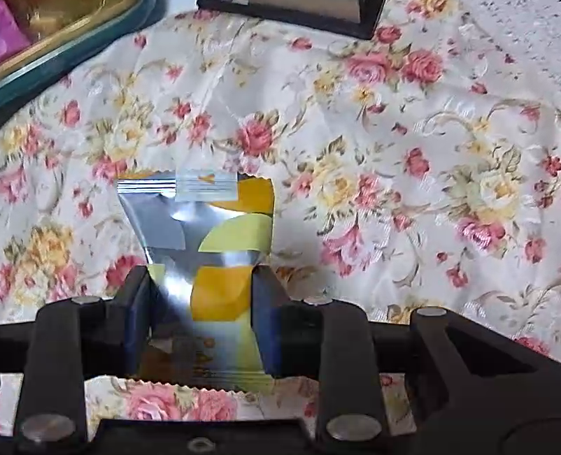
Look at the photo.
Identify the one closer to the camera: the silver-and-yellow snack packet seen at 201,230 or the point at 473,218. The silver-and-yellow snack packet seen at 201,230
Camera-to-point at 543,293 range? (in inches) 9.6 inches
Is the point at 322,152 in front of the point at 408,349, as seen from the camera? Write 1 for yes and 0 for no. 0
